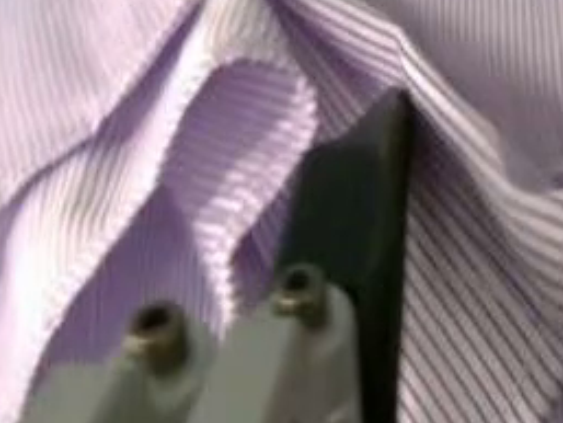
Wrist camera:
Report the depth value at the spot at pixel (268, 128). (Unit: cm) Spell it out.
Sixteen centimetres
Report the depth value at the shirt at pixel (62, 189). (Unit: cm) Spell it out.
Eighteen centimetres
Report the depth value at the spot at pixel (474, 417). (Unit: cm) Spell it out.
Thirteen centimetres
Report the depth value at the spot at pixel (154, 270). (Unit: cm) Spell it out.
Eighteen centimetres
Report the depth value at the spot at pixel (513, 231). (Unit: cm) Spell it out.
Twelve centimetres
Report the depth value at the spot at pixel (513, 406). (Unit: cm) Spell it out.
Twelve centimetres
